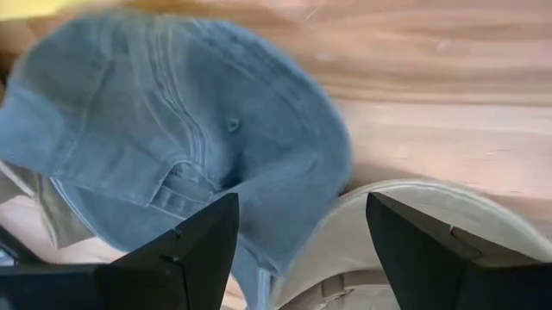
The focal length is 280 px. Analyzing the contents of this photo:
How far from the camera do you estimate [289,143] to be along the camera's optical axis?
0.146 metres

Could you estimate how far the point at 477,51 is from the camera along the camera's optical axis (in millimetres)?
107

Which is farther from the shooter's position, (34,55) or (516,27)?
(34,55)

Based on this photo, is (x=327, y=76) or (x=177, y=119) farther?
(x=177, y=119)

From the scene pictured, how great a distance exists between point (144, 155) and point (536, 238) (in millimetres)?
225

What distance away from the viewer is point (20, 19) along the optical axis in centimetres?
17.9

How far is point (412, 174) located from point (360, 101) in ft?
0.170

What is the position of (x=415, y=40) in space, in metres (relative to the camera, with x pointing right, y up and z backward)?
(0.054, 0.047, -0.112)

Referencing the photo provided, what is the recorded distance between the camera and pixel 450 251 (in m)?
0.062

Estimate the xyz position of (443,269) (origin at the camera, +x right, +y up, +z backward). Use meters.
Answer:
(0.038, -0.026, -0.064)

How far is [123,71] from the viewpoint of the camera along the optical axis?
147mm

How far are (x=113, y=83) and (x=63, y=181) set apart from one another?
7.0cm

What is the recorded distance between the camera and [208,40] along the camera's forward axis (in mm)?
125

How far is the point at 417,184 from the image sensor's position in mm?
150

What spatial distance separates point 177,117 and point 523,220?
0.190 m

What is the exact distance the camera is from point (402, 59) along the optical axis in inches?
4.64

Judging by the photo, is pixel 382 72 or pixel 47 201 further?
pixel 47 201

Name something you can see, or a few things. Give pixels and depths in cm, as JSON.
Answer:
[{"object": "blue-grey cap", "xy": [191, 137], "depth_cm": 16.5}]
